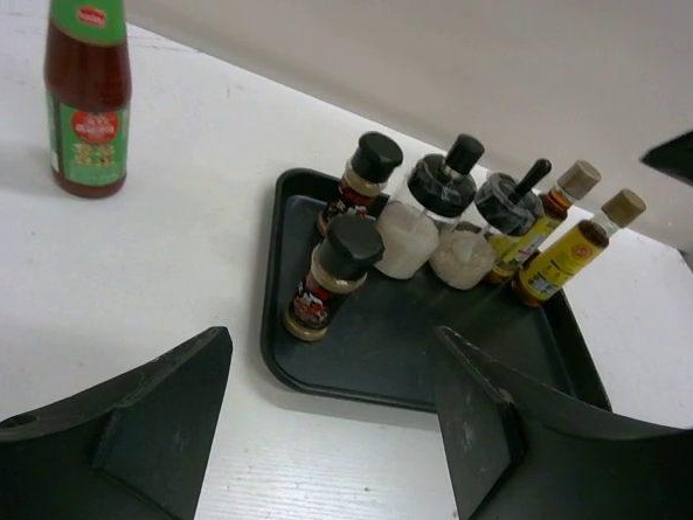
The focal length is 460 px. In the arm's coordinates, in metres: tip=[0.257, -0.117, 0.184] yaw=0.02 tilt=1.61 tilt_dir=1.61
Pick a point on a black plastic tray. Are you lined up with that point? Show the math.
Black plastic tray: at (369, 356)
Going straight down, the gripper lands at: (209, 494)
Gap right in the image ≈ 0.107 m
Gap up in the image ≈ 0.122 m
Image right, in the arm's axes = (cos(yaw), sin(yaw)) = (cos(0.02), sin(0.02)) = (1.000, 0.020)
Image up, in the arm's axes = (-sin(yaw), cos(yaw)) = (-0.020, 1.000)
Move = gap right × image right + gap up × image up = 0.107 × (1.000, 0.020) + 0.122 × (-0.020, 1.000) = (0.105, 0.124) m
New position = tip + move = (0.257, -0.117) + (0.105, 0.124) = (0.362, 0.007) m
Length of the move = √(0.105² + 0.124²) = 0.162 m
Lined up (within 0.02 m)? 0.162 ≥ 0.02, so no
